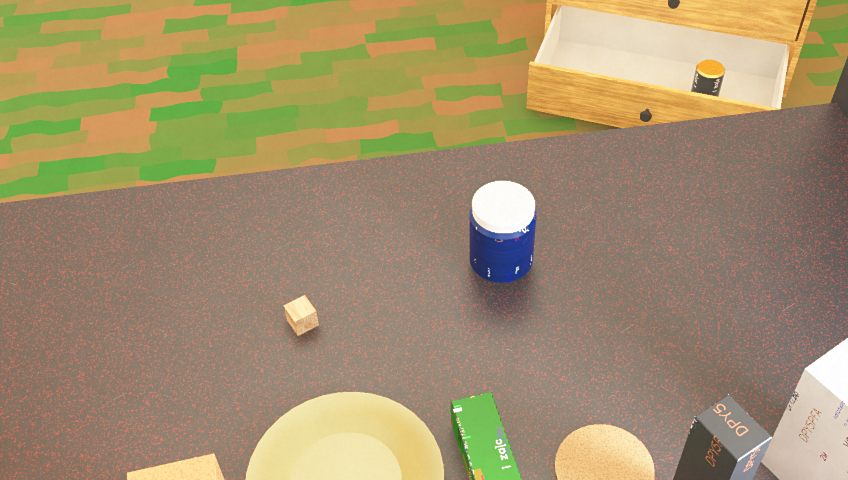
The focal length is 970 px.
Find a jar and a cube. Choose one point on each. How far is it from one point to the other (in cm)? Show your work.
Jar: pixel (502, 231), depth ≈ 105.3 cm
Cube: pixel (301, 315), depth ≈ 106.8 cm
Difference in the image plane ≈ 23.9 cm
Depth difference = 106.8 - 105.3 = 1.5 cm
Straight-line distance = √(difference in the image plane² + depth difference²) = √(23.9² + 1.5²) = 23.9 cm
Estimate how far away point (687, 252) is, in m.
1.145
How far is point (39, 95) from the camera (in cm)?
246.6
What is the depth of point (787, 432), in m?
0.903
